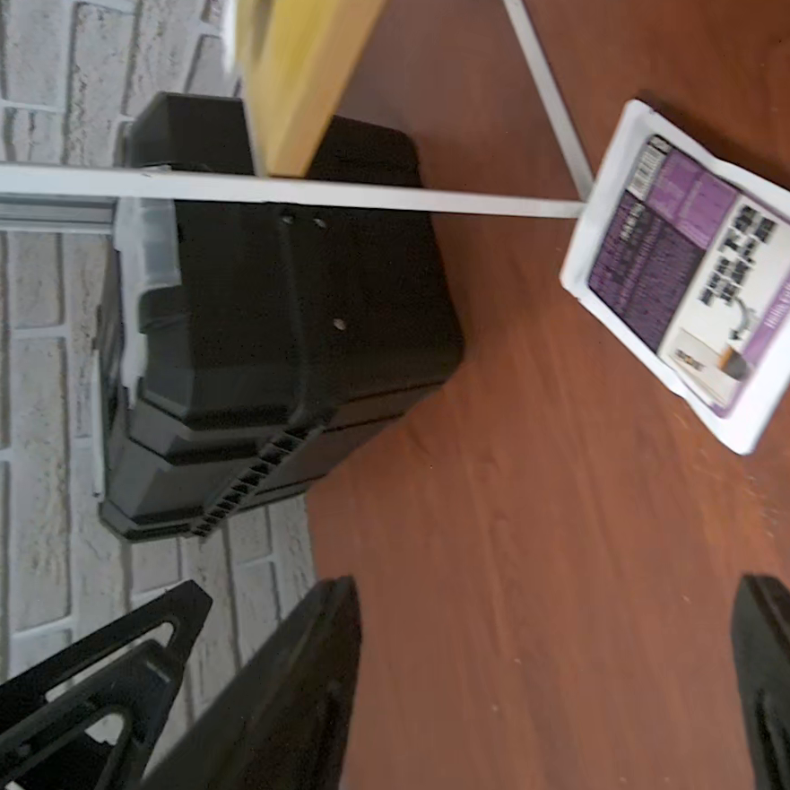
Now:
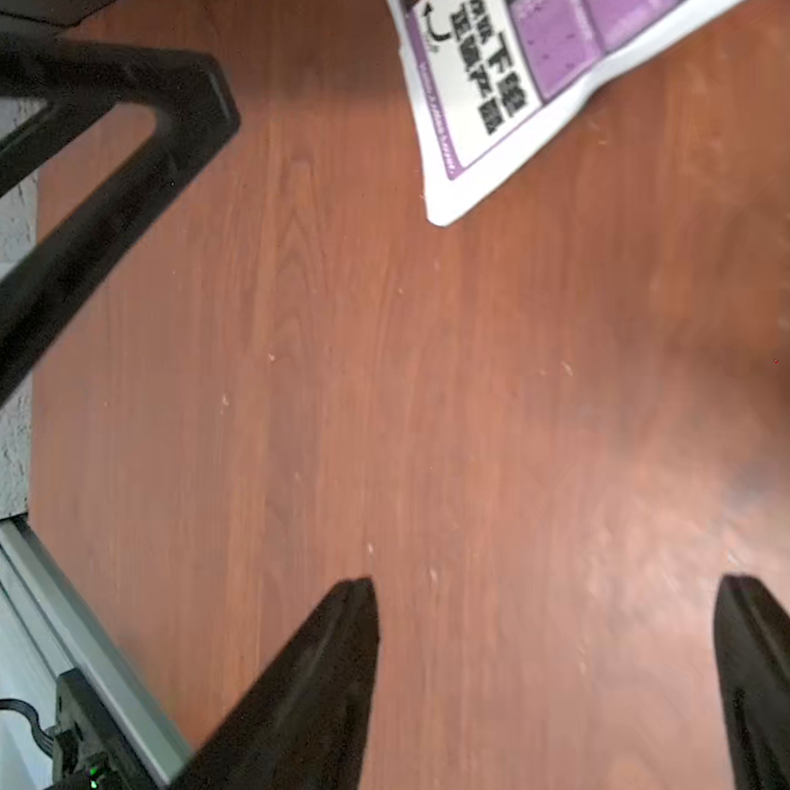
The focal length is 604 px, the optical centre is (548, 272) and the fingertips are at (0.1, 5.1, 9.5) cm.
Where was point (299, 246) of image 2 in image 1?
[514, 578]
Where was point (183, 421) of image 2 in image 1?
[468, 736]
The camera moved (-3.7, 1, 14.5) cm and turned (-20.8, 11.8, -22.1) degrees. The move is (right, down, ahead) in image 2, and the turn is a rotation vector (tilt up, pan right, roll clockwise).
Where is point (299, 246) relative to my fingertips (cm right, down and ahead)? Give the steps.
In image 1: (514, 578)
Lens distortion: small, but non-square pixels can throw off triangulation
Depth ≈ 22.9 cm
Right of the camera = (x − centre x) × depth / focal length = (299 − 548) × 22.9 / 604 = -9.4 cm
Down from the camera = (y − centre y) × depth / focal length = (246 − 272) × 22.9 / 604 = -1.0 cm
From the fingertips = (right, down, depth) − fingertips = (-9.4, -1.0, 22.9) − (0.1, 5.1, 9.5) = (-9.5, -6.1, 13.4) cm
Between the fingers? no
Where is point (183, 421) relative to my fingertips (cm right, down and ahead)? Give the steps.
In image 1: (468, 736)
Lens distortion: small, but non-square pixels can throw off triangulation
Depth ≈ 29.1 cm
Right of the camera ≈ -17.6 cm
Down from the camera ≈ 6.7 cm
From the fingertips = (right, down, depth) − fingertips = (-17.6, 6.7, 29.1) − (0.1, 5.1, 9.5) = (-17.7, 1.6, 19.6) cm
Between the fingers? no
